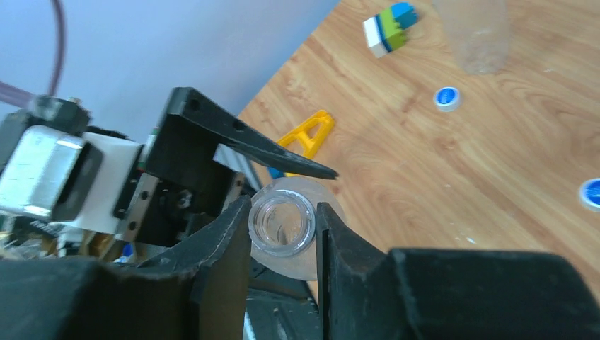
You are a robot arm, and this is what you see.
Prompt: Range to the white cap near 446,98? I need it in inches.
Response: 15.7 inches.

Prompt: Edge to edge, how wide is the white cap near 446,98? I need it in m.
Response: 0.032 metres.

